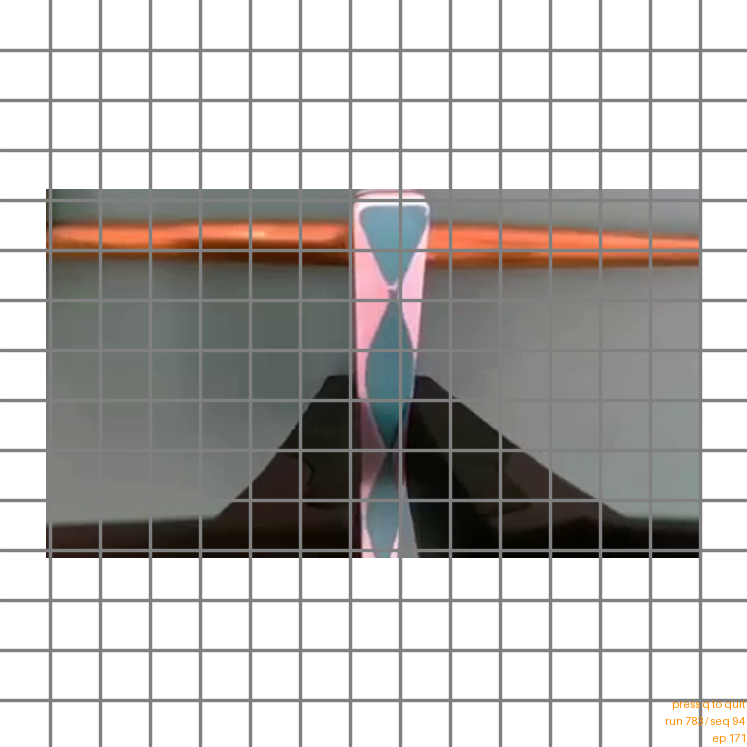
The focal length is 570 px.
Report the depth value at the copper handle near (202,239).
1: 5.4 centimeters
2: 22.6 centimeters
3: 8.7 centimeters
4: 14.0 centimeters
3
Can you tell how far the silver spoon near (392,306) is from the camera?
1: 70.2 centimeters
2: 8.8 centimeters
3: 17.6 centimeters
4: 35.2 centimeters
2
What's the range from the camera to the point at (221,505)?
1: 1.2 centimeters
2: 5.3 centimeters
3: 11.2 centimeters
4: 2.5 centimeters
3
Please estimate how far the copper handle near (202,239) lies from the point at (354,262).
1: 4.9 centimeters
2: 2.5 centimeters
2
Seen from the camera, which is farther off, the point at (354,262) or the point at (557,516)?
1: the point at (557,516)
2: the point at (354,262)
2
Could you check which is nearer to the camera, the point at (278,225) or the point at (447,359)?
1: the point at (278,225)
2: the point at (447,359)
1
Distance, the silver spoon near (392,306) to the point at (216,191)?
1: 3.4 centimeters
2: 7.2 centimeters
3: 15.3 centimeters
1
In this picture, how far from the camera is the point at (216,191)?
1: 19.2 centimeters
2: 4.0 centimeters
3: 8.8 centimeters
3
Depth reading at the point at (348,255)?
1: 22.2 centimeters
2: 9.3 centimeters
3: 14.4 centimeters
2
